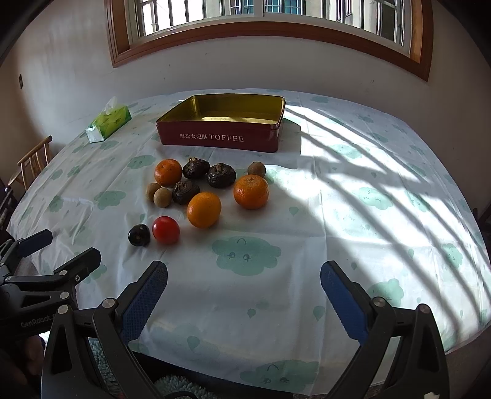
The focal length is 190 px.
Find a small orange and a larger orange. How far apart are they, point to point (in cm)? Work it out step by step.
Small orange: pixel (251, 189), depth ≈ 20.8 cm
Larger orange: pixel (168, 175), depth ≈ 23.5 cm
Offset across the image ≈ 11.2 cm
Depth offset = 23.5 − 20.8 = 2.7 cm
Distance = √(offset across the image² + depth offset²) = √(11.2² + 2.7²) = 11.5 cm
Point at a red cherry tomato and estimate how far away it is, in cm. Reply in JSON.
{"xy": [166, 230], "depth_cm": 18.3}
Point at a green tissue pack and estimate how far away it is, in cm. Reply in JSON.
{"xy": [115, 115], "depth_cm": 41.6}
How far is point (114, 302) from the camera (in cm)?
6.2
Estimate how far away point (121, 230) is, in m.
0.207
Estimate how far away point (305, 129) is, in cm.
36.1
